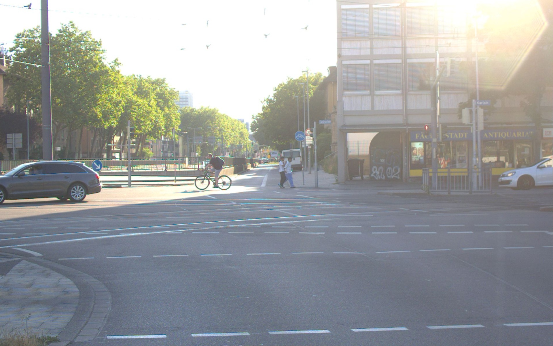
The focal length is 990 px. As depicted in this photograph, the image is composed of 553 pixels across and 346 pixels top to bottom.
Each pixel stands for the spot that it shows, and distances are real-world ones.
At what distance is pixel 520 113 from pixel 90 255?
42978 millimetres

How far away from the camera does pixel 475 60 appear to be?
5460 centimetres

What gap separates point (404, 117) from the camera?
55.2m

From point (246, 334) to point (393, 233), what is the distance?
10.8 meters

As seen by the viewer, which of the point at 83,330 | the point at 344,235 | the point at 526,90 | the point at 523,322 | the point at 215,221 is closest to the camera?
the point at 83,330

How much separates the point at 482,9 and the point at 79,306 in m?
47.7

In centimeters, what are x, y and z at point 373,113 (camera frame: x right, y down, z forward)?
(551, -309, 5526)

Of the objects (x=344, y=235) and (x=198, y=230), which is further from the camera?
(x=198, y=230)

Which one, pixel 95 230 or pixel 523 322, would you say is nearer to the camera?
pixel 523 322

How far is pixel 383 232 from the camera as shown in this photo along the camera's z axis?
1944 cm

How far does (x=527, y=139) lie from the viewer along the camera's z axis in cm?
5484

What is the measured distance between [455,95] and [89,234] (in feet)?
126

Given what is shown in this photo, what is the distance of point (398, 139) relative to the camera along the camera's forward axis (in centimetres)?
5957

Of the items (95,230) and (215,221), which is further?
(215,221)

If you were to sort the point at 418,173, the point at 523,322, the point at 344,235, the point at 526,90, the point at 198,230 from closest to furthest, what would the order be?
the point at 523,322, the point at 344,235, the point at 198,230, the point at 526,90, the point at 418,173

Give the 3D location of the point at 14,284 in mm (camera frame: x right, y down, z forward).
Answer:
(-3078, 1343, 11661)

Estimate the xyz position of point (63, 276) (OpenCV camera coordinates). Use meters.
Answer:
(-2.66, 1.33, 12.44)

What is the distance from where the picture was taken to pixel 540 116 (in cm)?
5005

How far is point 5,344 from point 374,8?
4923 centimetres

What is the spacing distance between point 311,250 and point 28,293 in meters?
5.87

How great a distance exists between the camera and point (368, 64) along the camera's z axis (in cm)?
5514

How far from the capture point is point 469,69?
175 feet

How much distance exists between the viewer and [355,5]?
55124 millimetres
